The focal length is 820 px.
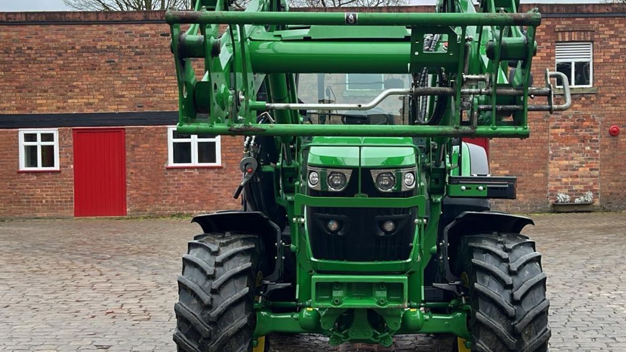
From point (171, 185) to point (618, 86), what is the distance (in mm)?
12168

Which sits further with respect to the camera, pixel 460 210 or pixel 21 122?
pixel 21 122

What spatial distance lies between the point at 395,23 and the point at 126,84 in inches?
723

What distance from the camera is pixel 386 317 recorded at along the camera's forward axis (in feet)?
15.6

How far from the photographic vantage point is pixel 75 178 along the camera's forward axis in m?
22.3

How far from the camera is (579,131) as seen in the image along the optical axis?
21336 millimetres

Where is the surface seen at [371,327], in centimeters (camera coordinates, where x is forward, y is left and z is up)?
(483, -35, -90)

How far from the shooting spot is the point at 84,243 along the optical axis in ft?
53.4

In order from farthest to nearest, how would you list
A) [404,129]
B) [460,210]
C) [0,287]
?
[0,287]
[460,210]
[404,129]

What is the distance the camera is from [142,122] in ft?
72.1

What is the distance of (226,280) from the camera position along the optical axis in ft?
15.8

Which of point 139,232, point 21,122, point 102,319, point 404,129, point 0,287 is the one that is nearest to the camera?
point 404,129

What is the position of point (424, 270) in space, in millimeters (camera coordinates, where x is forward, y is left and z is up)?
(5650, -778, -659)

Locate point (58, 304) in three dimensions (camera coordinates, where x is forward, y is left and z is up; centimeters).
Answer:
(957, 292, -148)

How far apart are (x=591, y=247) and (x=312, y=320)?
1052cm

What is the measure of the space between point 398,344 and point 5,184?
58.3ft

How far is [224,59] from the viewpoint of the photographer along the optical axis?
4860mm

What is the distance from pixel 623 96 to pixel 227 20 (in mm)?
18956

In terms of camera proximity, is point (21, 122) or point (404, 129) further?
point (21, 122)

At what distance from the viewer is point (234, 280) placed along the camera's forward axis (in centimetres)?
486

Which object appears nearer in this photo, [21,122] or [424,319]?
[424,319]

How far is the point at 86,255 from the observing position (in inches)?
561

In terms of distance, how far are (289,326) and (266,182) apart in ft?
4.61
